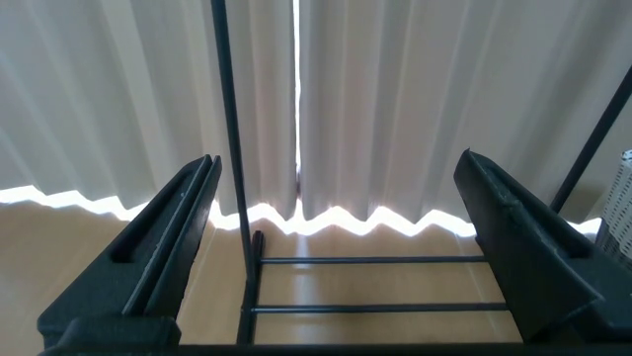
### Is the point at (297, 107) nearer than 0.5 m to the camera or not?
No.

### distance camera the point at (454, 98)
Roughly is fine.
0.88 m.

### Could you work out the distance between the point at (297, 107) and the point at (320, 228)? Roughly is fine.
0.44 m.

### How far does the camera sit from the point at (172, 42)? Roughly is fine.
0.86 m.

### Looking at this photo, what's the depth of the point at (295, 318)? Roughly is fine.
0.86 m.

